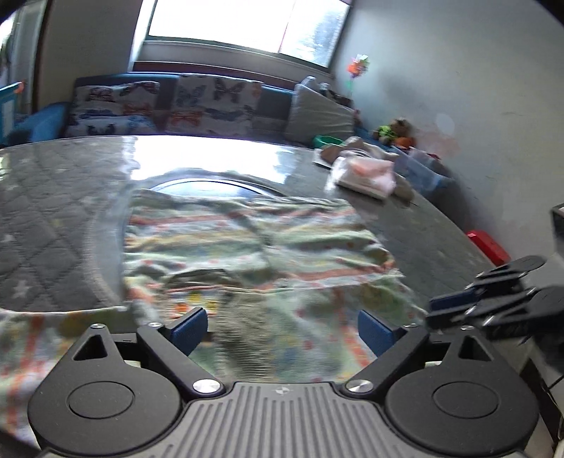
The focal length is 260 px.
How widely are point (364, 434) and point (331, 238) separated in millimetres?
313

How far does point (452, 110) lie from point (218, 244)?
200.8 cm

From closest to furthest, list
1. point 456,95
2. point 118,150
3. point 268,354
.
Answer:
point 268,354 < point 118,150 < point 456,95

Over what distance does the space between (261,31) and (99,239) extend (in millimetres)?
2900

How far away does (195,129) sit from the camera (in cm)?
155.8

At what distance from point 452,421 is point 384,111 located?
99.06 inches

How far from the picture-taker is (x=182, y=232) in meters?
0.286

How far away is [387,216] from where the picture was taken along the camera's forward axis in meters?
0.480

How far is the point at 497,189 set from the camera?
1244 millimetres

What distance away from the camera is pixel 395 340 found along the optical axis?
97 mm

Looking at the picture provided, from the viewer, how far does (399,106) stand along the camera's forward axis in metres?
1.878

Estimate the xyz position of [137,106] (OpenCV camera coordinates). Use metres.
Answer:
(-0.958, -0.912, 1.341)

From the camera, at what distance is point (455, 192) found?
153.8 centimetres

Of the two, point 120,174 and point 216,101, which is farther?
point 216,101

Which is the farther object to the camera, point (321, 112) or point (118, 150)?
point (321, 112)

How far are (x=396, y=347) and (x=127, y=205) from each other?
1.119 ft

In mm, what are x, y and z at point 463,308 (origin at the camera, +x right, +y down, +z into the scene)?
(167, 58, 197)

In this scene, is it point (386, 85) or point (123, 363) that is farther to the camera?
point (386, 85)

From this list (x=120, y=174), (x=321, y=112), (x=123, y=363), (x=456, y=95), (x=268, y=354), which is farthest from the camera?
(x=321, y=112)

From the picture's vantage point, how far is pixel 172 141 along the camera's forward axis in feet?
1.634

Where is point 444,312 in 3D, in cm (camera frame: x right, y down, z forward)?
(15.3, 6.4, 21.1)

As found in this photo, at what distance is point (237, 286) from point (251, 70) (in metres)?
2.653

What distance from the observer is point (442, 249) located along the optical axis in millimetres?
450
